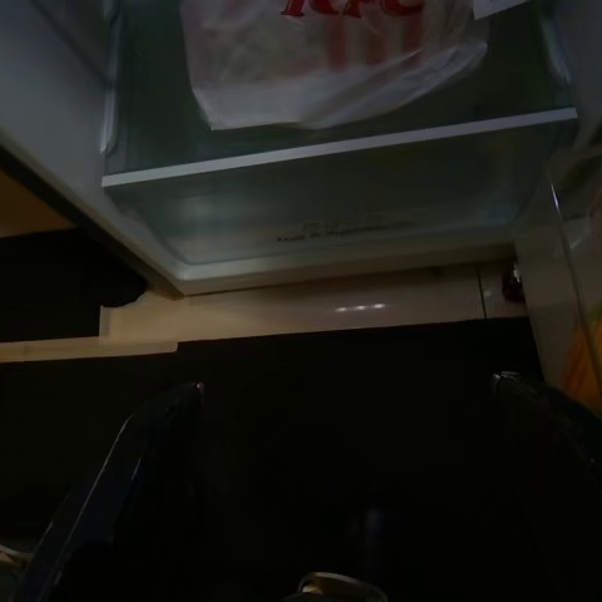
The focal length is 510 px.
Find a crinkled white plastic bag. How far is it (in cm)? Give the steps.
Position in the image: (306, 63)
Endpoints: (188, 64), (478, 64)
Size in pixels = 478 - 188 = 290 px
True size ~ 22.9 cm
Distance = focal length * true size / size in pixels = 510 * 22.9 / 290 = 40.3 cm
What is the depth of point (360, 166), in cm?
44.1
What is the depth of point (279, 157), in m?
0.42
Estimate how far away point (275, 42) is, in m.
0.38
